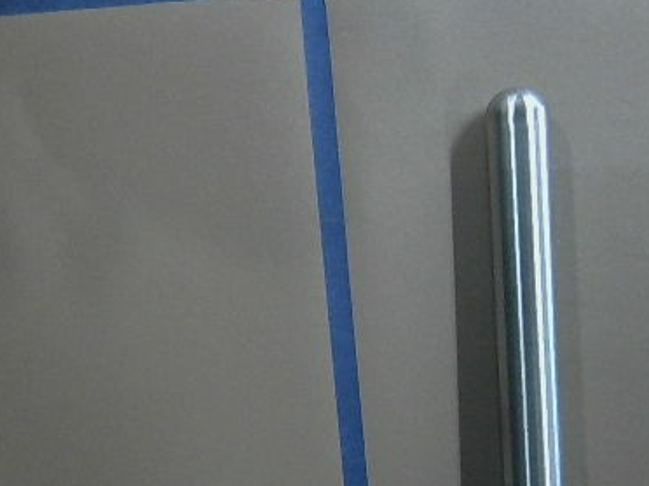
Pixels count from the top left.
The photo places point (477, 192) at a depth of 32.3 centimetres.
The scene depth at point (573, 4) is 31.9 centimetres.
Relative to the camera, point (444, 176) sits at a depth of 32.2 centimetres.
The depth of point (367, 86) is 31.9 centimetres.
